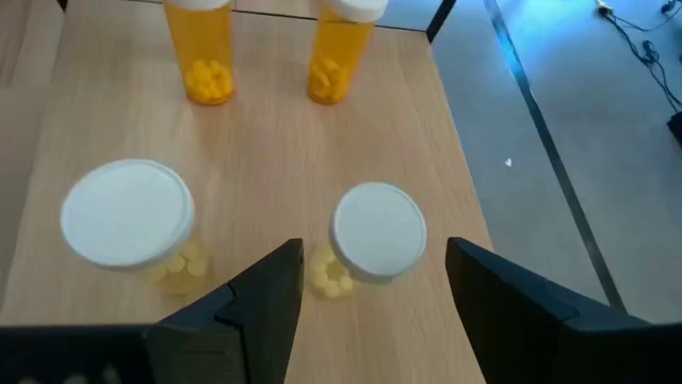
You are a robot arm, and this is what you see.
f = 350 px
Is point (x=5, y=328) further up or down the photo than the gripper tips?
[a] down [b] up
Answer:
a
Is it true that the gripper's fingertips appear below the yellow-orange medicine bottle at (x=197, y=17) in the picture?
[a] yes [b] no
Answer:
a
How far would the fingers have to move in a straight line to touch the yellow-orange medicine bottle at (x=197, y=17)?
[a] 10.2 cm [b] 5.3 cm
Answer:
a
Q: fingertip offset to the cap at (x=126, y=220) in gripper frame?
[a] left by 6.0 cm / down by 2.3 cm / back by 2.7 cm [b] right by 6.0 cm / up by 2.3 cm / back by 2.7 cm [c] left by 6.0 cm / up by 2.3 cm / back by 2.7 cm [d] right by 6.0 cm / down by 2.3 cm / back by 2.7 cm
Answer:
c
